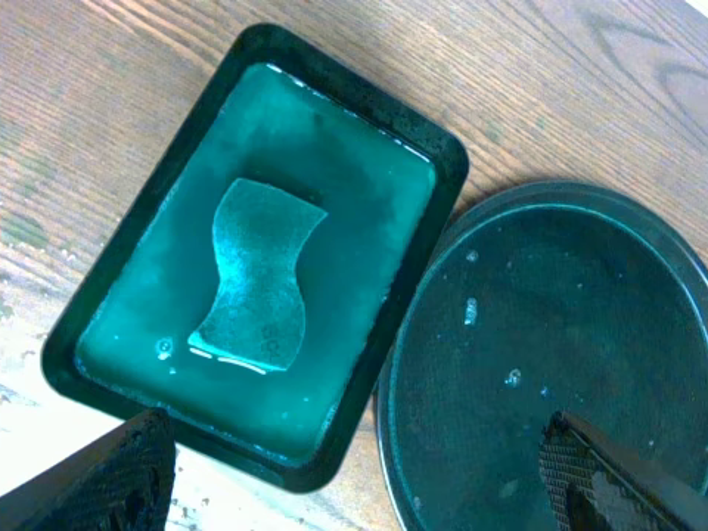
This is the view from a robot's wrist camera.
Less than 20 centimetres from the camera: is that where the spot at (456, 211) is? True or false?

false

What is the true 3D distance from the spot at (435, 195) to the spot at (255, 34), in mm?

I get 177 millimetres.

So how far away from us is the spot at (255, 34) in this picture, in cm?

About 33.3 centimetres.

